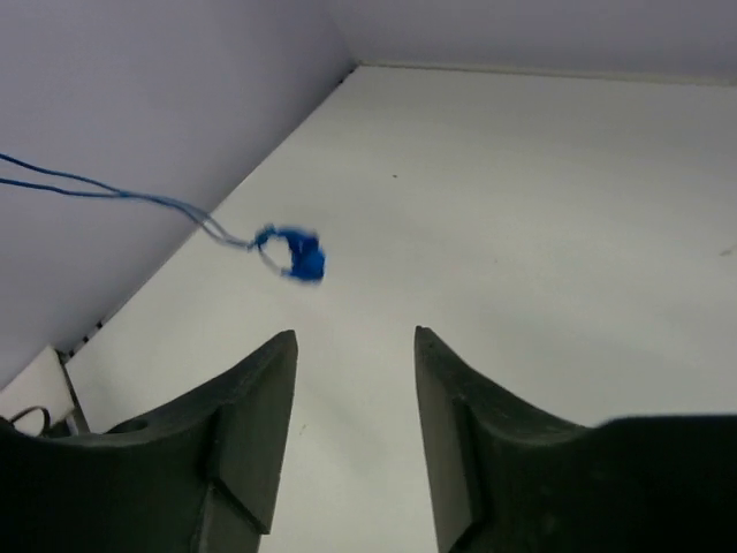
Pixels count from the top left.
For this image, determine the depth of the spot at pixel column 325, row 287. A rough figure will do. about 0.52 meters
For this image, determine the depth of the spot at pixel column 294, row 65. A rough figure will do. about 0.81 meters
For this image, determine the depth of the spot at pixel column 435, row 326. A rough figure will do. about 0.42 meters
For this image, determine the depth of the spot at pixel column 168, row 103. A rough figure will do. about 0.70 meters
For this image, determine the depth of the spot at pixel column 39, row 270. A rough figure will do. about 0.68 meters
For this image, determine the depth of the spot at pixel column 179, row 21. A rough figure will do. about 0.67 meters
Is the spot at pixel column 417, row 218 less than 0.4 meters away from where the picture was taken? no
